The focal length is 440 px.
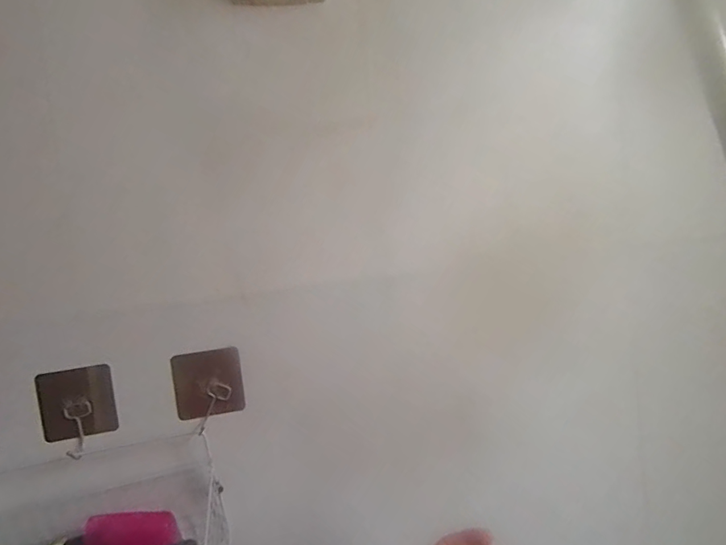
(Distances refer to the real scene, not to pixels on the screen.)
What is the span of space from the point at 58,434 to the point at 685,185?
724 mm

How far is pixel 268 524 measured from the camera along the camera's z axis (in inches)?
19.09

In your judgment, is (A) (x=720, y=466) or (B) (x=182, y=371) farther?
(A) (x=720, y=466)

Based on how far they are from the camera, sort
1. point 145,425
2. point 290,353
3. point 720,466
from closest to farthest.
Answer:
point 145,425, point 290,353, point 720,466

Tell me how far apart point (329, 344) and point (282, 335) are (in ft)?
0.20

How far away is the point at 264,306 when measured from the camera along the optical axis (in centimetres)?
45.9

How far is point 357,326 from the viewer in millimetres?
529

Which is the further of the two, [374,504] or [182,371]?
[374,504]

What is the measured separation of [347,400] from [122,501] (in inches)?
9.98

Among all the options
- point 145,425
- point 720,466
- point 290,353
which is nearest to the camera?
point 145,425

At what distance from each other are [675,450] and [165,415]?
0.62m

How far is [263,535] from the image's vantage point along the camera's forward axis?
1.577 feet

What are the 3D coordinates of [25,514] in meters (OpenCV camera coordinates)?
(-0.314, 0.225, 0.390)

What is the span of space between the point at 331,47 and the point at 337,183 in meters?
0.13

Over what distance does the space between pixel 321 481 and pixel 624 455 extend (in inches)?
16.09

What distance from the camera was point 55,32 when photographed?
420mm

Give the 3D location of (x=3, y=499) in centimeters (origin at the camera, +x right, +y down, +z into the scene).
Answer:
(-32.8, 20.7, 38.1)

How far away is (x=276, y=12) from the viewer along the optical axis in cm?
43.3

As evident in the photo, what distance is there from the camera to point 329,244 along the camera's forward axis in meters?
0.48

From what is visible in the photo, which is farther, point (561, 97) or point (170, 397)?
point (561, 97)

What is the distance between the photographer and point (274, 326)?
47.1cm

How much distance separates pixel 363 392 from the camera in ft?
1.78

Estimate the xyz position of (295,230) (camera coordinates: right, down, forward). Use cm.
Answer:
(-7.2, -4.4, 45.8)
